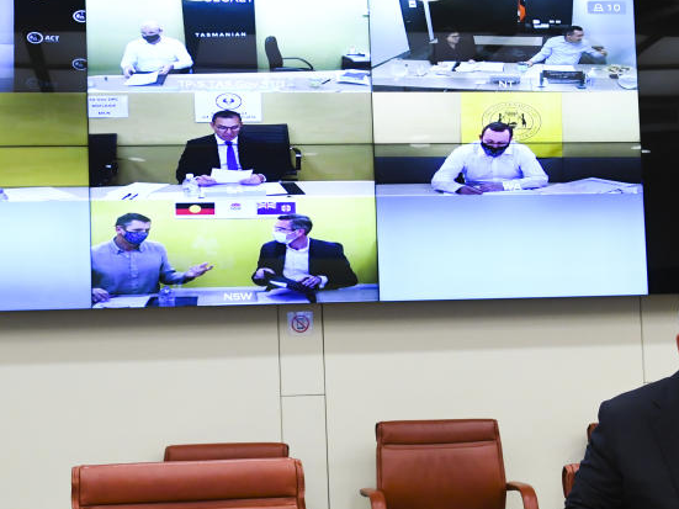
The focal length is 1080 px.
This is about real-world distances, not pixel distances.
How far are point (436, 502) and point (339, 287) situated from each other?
44.2 inches

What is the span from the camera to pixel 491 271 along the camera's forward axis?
211 inches

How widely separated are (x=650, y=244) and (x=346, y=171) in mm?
1579

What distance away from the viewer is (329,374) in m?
5.40

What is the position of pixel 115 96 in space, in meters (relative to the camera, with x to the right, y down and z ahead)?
(-1.06, -0.75, 5.21)

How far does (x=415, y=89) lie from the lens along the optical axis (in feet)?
17.8

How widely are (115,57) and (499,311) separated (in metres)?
2.28

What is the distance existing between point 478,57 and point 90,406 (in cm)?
258

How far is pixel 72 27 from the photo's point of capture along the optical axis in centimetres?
522

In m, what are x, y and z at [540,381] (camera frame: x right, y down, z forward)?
(1.03, 0.65, 5.53)

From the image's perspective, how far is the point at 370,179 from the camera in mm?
5335

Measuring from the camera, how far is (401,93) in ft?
17.7

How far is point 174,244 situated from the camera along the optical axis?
5.16 metres

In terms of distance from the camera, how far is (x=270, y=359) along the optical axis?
5.37 metres

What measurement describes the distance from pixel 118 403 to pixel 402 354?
142cm

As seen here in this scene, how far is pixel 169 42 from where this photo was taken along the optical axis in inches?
208

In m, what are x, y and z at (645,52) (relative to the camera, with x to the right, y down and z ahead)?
(1.57, -1.04, 5.58)

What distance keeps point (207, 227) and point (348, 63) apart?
107 centimetres
